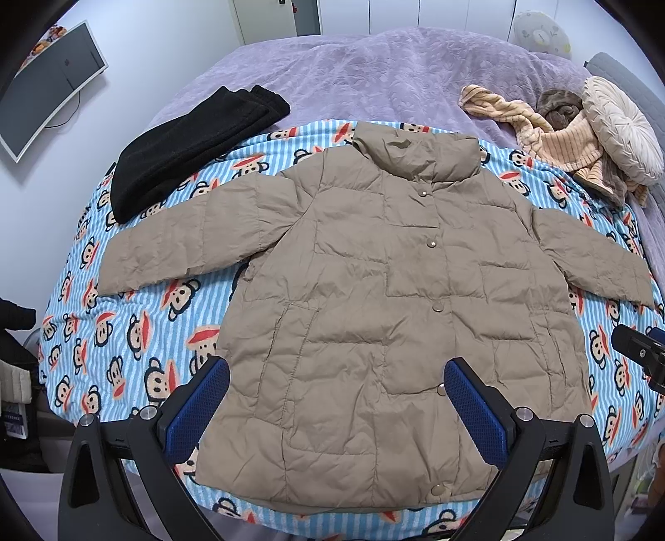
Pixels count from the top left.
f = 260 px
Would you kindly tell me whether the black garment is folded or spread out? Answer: The black garment is folded.
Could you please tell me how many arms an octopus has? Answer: Eight arms
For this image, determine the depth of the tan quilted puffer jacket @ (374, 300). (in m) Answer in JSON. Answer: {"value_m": 0.317}
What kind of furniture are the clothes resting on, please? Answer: A bed
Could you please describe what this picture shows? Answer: A tan quilted jacket is spread out on a blue striped, cartoon-print cloth over a purple bedspread, with a folded black garment nearby and dark gripper jaws with blue pads in the foreground.
